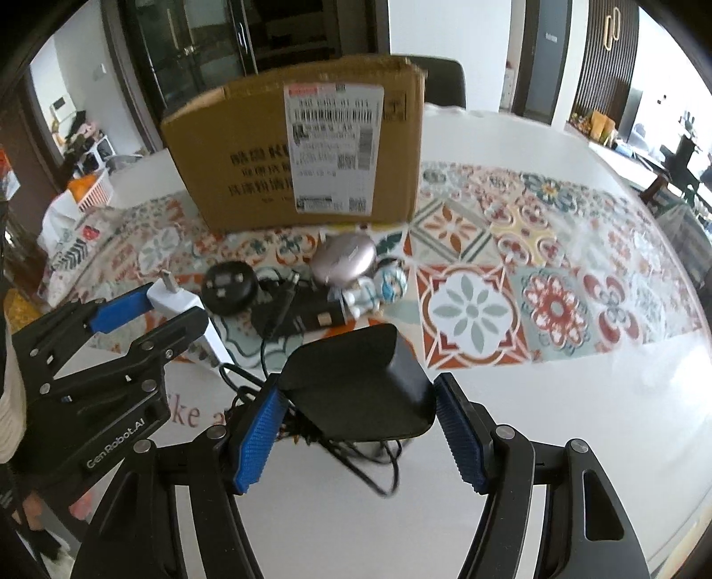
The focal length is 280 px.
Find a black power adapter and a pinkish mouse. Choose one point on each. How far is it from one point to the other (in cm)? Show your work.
Black power adapter: pixel (361, 383), depth ≈ 9.2 cm
Pinkish mouse: pixel (343, 258), depth ≈ 21.7 cm
Difference across the image ≈ 6.6 cm
Depth difference = 21.7 - 9.2 = 12.5 cm
Straight-line distance = √(difference across the image² + depth difference²) = √(6.6² + 12.5²) = 14.1 cm
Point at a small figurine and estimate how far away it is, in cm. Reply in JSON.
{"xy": [378, 290], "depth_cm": 20.7}
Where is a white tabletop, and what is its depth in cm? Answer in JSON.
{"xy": [556, 423], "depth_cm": 16.0}
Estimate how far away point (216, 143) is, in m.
0.19
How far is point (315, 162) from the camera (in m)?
0.21
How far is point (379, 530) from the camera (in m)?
0.14
